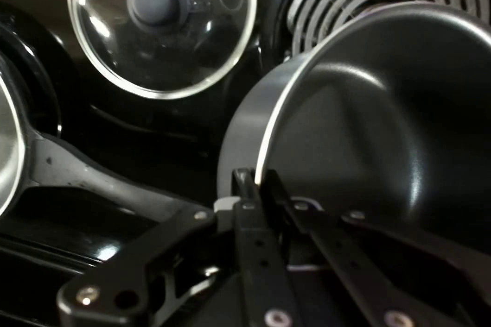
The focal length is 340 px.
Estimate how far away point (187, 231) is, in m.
0.11
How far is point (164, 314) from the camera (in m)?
0.10
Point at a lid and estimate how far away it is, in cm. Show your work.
Location: (164, 40)
Edge pixels: (81, 46), (245, 46)
Span in the image = 245 − 81 = 164 px
Actual span ≈ 17.7 cm
Distance from the camera = focal length × actual span ÷ span in the image = 340 × 17.7 ÷ 164 = 36.7 cm
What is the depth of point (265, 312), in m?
0.07
